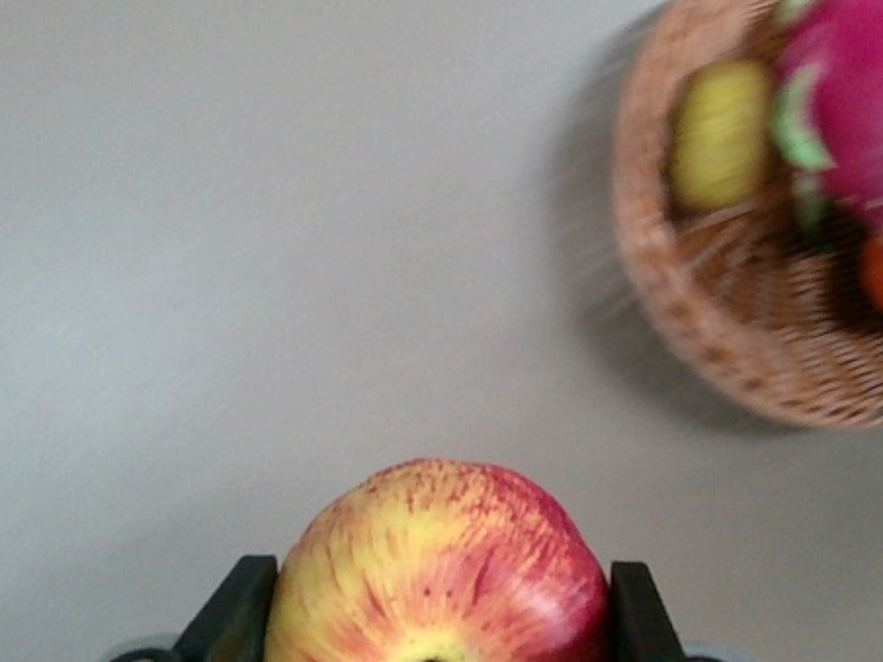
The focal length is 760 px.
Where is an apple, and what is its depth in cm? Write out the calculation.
Pixel: (438, 647)
Edges: (268, 625), (608, 625)
Size in pixels = 608 − 268 = 340 px
Real size ≈ 6.3 cm
Depth = focal length × real size ÷ size in pixels = 760 × 6.3 ÷ 340 = 14.1 cm
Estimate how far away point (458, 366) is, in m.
0.410
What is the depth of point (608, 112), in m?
0.400
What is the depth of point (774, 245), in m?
0.392
